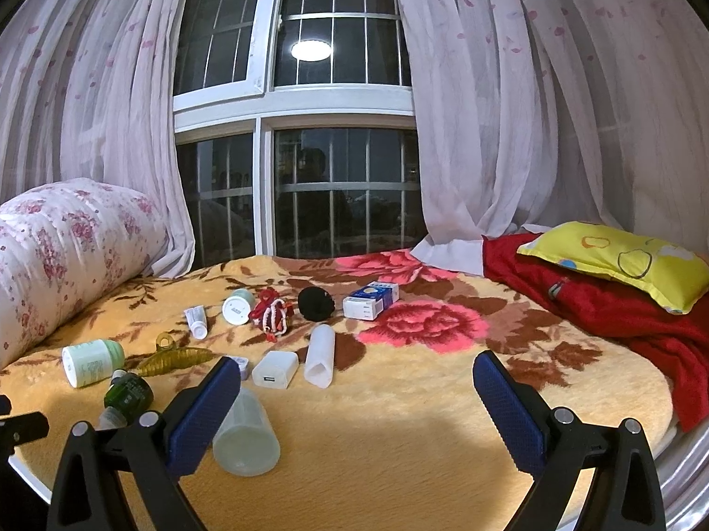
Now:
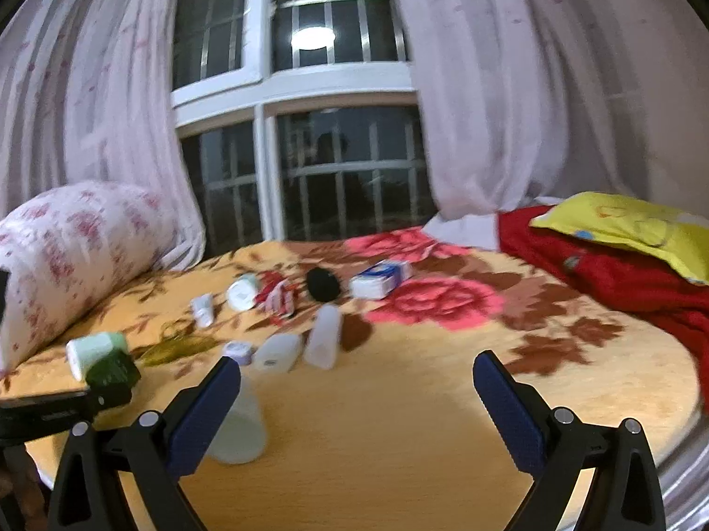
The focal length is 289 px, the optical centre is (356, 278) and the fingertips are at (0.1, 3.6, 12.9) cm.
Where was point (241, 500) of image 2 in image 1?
[259, 509]
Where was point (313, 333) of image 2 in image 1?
[309, 351]
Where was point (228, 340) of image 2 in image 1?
[224, 354]
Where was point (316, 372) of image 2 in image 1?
[314, 389]
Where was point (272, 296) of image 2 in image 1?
[268, 313]
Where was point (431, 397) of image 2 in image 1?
[428, 414]
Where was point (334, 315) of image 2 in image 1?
[329, 333]
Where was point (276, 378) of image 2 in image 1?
[276, 394]
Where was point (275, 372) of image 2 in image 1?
[275, 388]
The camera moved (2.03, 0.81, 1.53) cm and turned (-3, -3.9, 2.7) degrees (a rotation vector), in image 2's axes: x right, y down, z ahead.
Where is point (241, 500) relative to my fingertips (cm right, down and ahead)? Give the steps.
Same point in image 1: (259, 509)
Lens distortion: too large to triangulate
Depth by eye ≈ 10.9 cm
Right of the camera ≈ -6.0 cm
Down from the camera ≈ 11.8 cm
Offset = (right, down, depth) - fingertips = (-6.0, 11.8, 10.9) - (0.1, 3.6, 12.9) = (-6.1, 8.2, -2.0) cm
Between the fingers? no
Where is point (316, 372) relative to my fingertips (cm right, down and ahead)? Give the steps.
Same point in image 1: (314, 389)
Lens distortion: small
Corrected for the turn = (314, 389) rotated by (3, 3.9, -2.7) degrees = (339, 373)
Disparity in x = 339 - 316 = 23 px
Pixels from centre = 339 - 356 = -17 px
Depth = (focal length × move right - pixels from centre × move ahead) / disparity = (289 × 2.03 - (-17) × 1.53) / 23 = (586.67 - (-26.01)) / 23 = 612.68 / 23 = 26.6 cm
Right of the camera ≈ -3.8 cm
Down from the camera ≈ 9.1 cm
Offset = (right, down, depth) - fingertips = (-3.8, 9.1, 26.6) - (0.1, 3.6, 12.9) = (-3.9, 5.5, 13.7) cm
Between the fingers? no
